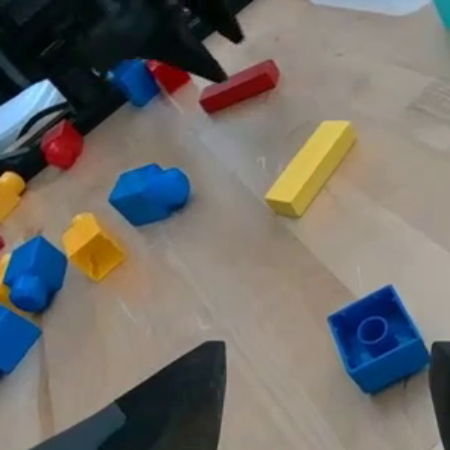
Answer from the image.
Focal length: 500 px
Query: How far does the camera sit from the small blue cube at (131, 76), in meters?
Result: 0.546 m
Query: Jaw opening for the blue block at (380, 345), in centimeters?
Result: 3.2 cm
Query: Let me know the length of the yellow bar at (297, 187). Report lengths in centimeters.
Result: 7.3 cm
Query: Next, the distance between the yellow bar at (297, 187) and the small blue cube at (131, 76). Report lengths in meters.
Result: 0.345 m
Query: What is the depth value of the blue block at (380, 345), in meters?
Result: 0.200 m
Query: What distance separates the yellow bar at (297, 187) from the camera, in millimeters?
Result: 301 mm
